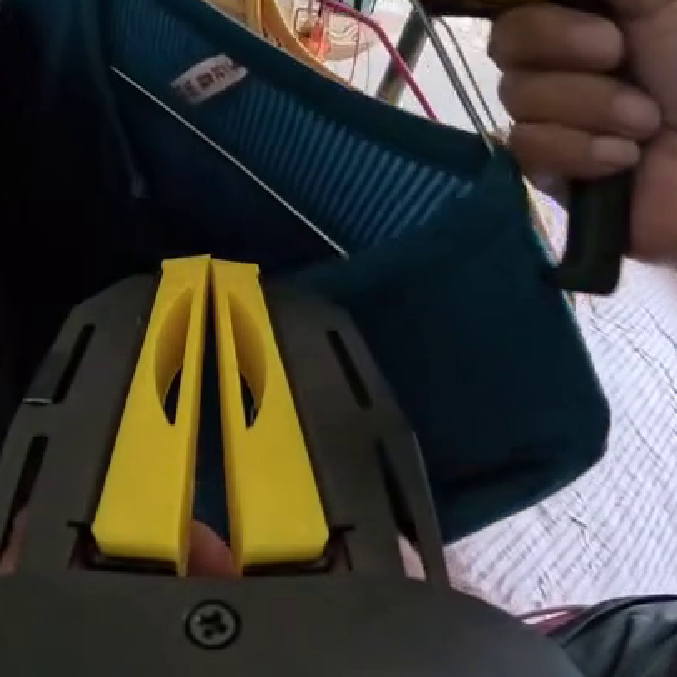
The camera's distance to the spot at pixel x=128, y=508 comes out to 6.4 cm.
The spot at pixel x=103, y=398 appears at a camera distance of 7.6 cm.
From the lens, the spot at pixel x=321, y=416 is about 8.5 cm away.
From the lens, the spot at pixel x=44, y=676 is about 4.0 cm away.
The picture puts the spot at pixel x=368, y=444 at a depth of 8.3 cm.
From where the picture was taken, the spot at pixel x=140, y=413 is about 7.7 cm away.
The spot at pixel x=323, y=355 lies at roughly 9.6 cm from the camera.
